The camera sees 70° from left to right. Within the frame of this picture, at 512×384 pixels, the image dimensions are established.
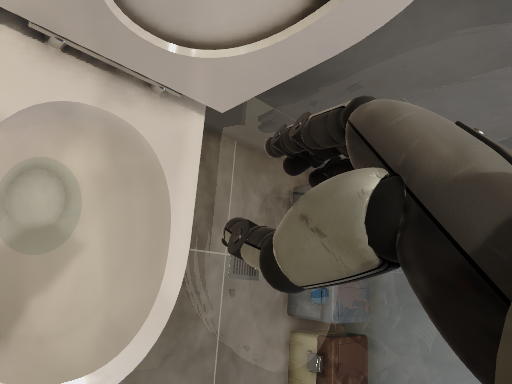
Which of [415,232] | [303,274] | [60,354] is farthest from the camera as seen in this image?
[60,354]

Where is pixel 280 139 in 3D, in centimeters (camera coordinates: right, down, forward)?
(1.1, -2.4, 16.8)

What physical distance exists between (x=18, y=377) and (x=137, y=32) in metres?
0.43

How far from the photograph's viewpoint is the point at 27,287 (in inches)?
22.37

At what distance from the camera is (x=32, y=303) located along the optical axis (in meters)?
0.55

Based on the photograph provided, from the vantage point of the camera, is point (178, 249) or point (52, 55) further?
point (178, 249)

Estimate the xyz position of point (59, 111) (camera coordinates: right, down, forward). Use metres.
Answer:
(-0.274, -0.112, 0.508)

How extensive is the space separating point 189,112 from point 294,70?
0.695 feet

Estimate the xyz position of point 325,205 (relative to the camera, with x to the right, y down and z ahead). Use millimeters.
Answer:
(16, 3, 82)

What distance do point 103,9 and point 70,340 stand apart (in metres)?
0.45

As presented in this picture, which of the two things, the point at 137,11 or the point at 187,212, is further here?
the point at 187,212

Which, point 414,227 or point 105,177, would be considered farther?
point 105,177

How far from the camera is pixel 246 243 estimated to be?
12.3 centimetres

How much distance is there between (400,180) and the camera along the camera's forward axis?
0.08 m

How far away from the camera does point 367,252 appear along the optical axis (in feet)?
0.25

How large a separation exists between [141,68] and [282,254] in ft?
1.58

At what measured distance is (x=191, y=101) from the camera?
2.084ft

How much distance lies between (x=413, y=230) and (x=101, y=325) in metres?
0.58

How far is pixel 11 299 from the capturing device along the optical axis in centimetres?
53.7

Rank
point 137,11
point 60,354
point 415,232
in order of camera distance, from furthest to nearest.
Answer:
point 60,354 → point 137,11 → point 415,232

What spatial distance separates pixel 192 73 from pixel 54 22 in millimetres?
174

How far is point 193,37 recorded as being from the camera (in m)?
0.48

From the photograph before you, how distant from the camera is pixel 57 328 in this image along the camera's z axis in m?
0.55
